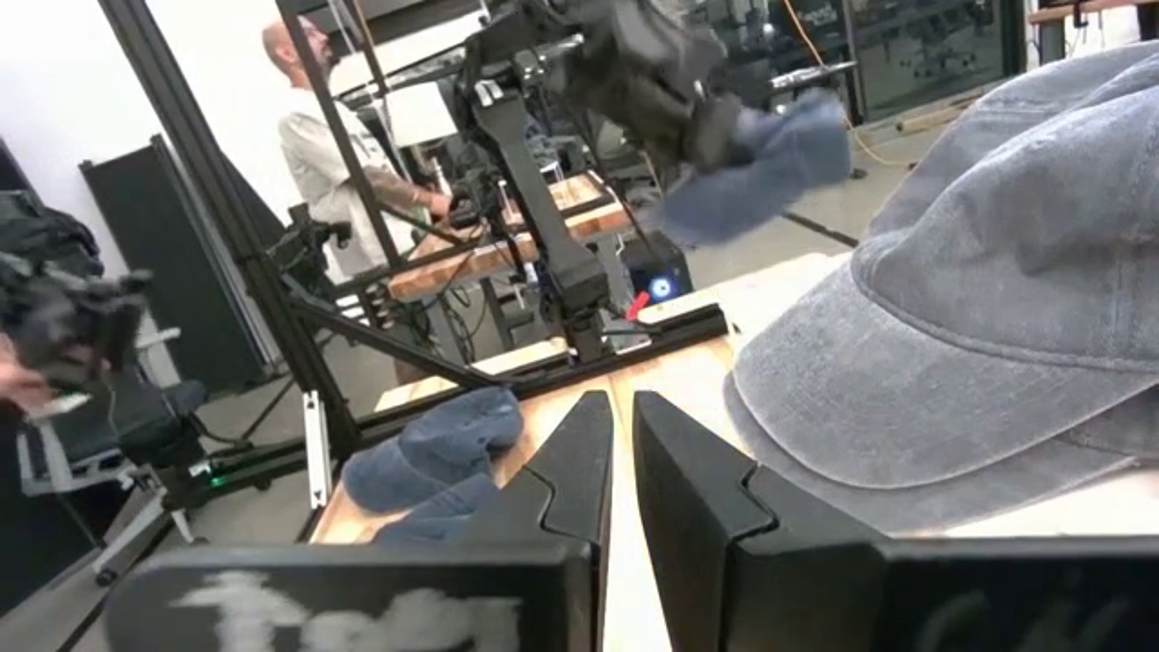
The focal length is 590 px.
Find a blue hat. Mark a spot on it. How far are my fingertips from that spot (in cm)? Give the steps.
Where the fingertips would meet: pixel (633, 425), depth: about 10.9 cm
Blue hat: pixel (401, 471), depth: about 65.2 cm
Forward = object depth - fingertip depth = 65.2 - 10.9 = 54.3 cm
Right of the fingertips: about -20.6 cm
Down from the fingertips: about 14.5 cm
Total distance = sqrt(forward^2 + right^2 + down^2) = sqrt(54.3^2 + (-20.6)^2 + 14.5^2) = 59.9 cm
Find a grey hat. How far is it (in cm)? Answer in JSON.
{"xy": [955, 354], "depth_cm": 22.5}
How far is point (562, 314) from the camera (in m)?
0.795
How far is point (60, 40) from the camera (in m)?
3.315
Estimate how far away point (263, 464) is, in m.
0.828
